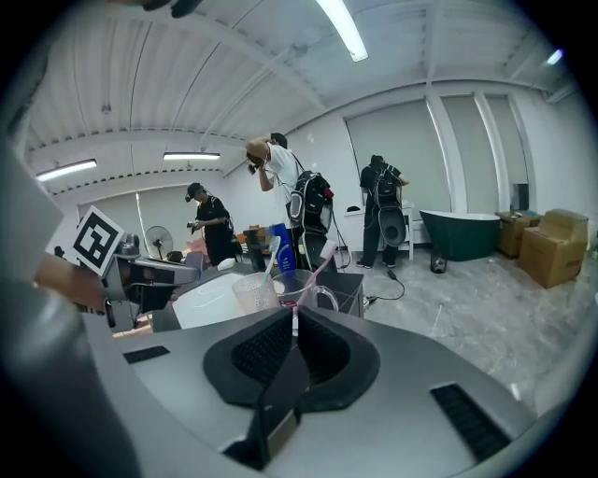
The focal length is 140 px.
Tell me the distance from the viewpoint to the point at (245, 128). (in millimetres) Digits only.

2405

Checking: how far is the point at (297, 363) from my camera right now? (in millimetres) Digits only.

171

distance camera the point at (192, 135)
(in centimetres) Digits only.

193.5

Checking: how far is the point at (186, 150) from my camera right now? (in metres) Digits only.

2.422

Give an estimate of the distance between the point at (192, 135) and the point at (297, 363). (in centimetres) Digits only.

335.8

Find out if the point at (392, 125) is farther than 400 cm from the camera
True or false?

false

